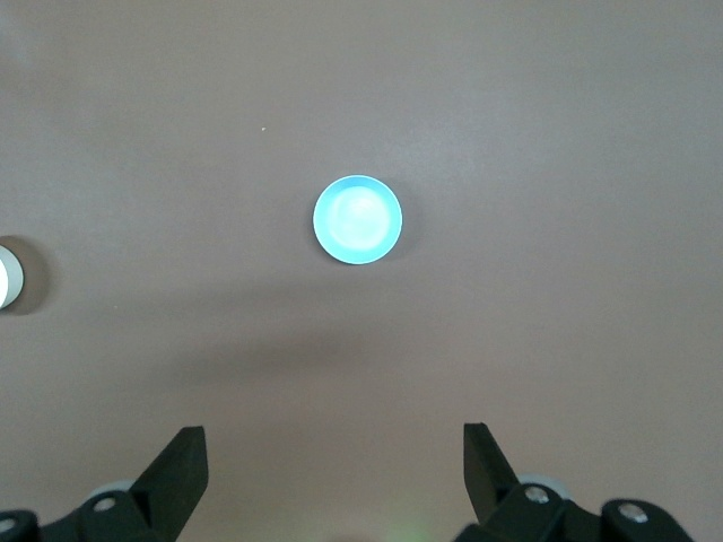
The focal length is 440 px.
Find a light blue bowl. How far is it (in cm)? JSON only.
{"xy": [357, 211], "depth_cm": 62.0}
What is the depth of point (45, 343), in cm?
66.9
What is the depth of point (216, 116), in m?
0.619
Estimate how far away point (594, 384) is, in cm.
66.7
